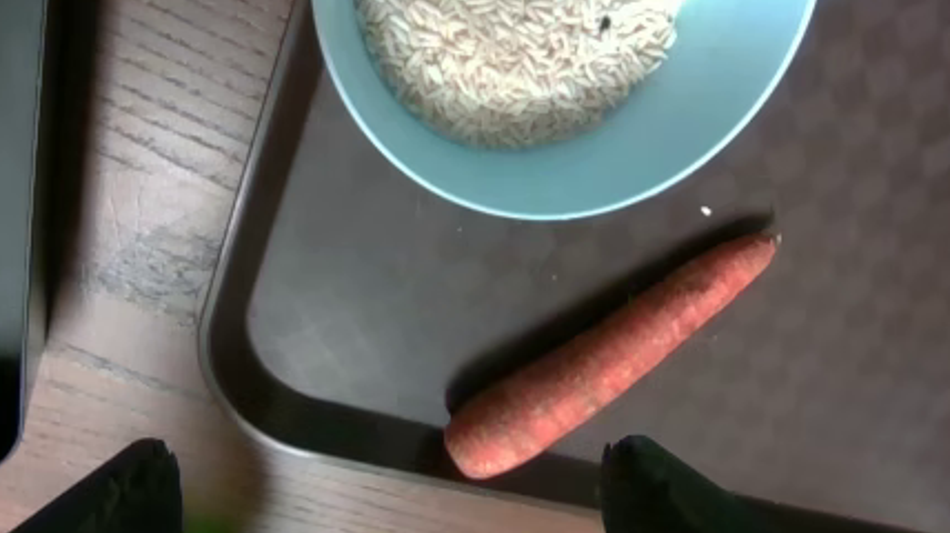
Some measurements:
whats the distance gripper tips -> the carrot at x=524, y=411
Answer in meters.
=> 0.157
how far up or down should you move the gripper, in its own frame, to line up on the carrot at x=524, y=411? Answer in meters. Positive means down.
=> 0.092
